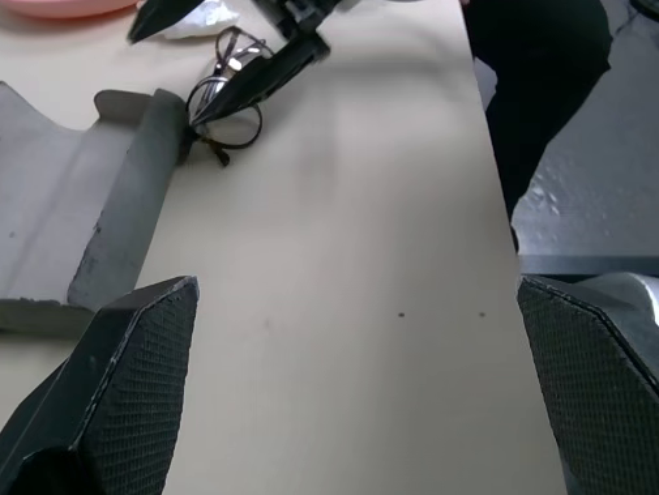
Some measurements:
Operator: the spot at (111,216) or the spot at (457,71) nearer to camera
Return JSON.
Robot: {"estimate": "spot at (111,216)"}
Operator: The spot at (436,397) and the spot at (219,152): which one is nearer to the camera? Return JSON.
Robot: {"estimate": "spot at (436,397)"}
Operator: camera to the spot at (466,54) distance pls
Measure in cm. Return JSON.
Robot: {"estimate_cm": 36.7}
Operator: the depth at the spot at (159,287) (cm)? Return JSON.
Robot: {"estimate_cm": 9.3}
Operator: What is the distance between the spot at (159,287) and the spot at (219,152), measured point to point (cm)? Return JSON.
Robot: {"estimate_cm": 21.9}
